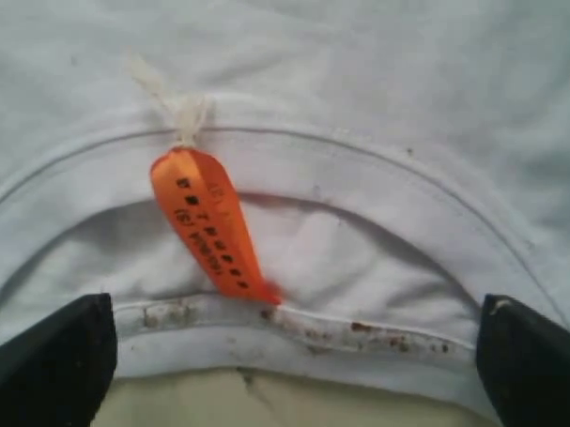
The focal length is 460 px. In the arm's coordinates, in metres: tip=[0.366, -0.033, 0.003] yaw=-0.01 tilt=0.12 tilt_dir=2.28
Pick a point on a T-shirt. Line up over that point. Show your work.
T-shirt: at (404, 143)
Where the gripper would land: (305, 297)
Offset right in the picture ≈ 0.026 m
Offset up in the picture ≈ 0.045 m
Picture right, in the arm's axes = (cos(yaw), sin(yaw)) = (cos(-0.01), sin(-0.01)) = (1.000, -0.010)
Picture up, in the arm's axes = (-sin(yaw), cos(yaw)) = (0.010, 1.000)
Move = offset right × picture right + offset up × picture up = 0.026 × (1.000, -0.010) + 0.045 × (0.010, 1.000) = (0.026, 0.045) m
Goal = tip + move = (0.366, -0.033) + (0.026, 0.045) = (0.392, 0.012) m
Distance to move = √(0.026² + 0.045²) = 0.052 m
Lined up before moving (within 0.02 m)? 0.052 ≥ 0.02, so no
